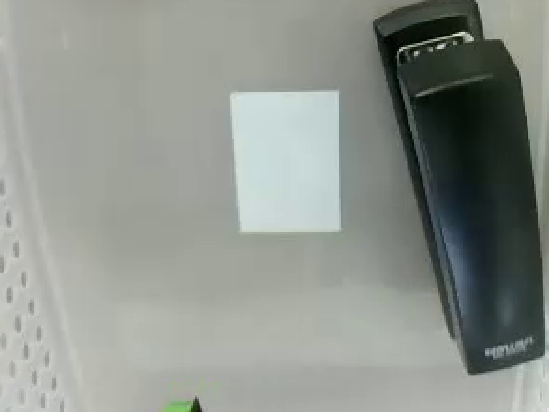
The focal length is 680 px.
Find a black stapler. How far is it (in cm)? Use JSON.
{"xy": [465, 208], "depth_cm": 18.1}
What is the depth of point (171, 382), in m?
0.262
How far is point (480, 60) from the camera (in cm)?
16.2
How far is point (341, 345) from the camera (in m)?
0.257
